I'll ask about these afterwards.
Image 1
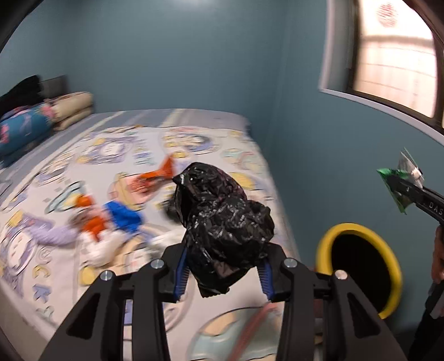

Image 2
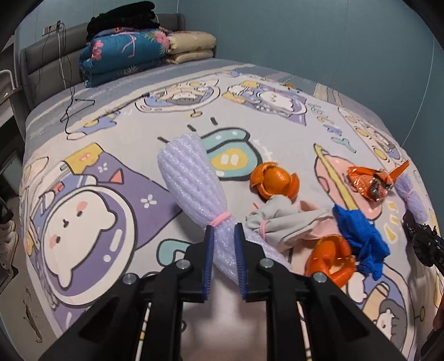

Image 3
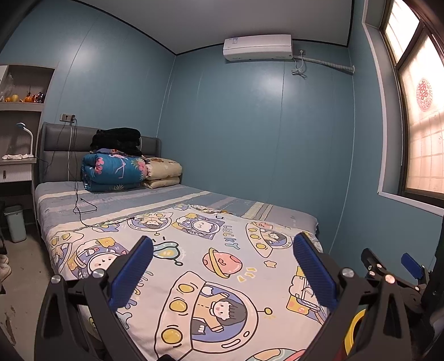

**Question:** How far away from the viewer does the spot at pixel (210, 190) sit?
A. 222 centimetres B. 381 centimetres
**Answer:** A

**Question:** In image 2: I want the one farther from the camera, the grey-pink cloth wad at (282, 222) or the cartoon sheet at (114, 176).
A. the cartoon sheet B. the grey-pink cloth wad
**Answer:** A

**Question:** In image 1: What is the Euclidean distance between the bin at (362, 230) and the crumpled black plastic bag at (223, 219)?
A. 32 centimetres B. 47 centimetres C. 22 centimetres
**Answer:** B

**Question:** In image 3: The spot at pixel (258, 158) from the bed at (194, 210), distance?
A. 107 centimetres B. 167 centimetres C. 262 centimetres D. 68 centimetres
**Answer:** A

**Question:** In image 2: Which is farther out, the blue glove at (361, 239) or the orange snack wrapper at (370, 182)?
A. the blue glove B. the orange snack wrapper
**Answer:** B

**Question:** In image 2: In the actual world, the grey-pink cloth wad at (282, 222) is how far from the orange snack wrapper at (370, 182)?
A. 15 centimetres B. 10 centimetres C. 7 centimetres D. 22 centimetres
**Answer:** D

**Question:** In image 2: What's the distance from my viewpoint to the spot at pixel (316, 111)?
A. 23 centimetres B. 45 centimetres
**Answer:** B

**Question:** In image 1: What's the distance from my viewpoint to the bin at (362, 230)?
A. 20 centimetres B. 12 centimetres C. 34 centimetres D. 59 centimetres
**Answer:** C

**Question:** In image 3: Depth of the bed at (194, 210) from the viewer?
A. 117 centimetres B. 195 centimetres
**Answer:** A

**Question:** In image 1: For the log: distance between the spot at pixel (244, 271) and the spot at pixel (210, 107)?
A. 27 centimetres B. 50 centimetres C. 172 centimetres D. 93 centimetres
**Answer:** C

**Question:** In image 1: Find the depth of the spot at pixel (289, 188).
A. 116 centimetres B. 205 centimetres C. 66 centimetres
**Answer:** A

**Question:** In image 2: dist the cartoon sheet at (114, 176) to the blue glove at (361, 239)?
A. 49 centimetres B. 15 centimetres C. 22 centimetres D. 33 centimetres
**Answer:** D

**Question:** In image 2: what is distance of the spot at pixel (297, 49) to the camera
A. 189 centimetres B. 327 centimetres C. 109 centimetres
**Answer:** C

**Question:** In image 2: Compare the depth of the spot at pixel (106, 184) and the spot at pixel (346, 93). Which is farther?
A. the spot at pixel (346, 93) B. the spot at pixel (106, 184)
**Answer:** A

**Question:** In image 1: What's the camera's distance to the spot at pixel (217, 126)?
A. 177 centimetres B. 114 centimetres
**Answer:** B

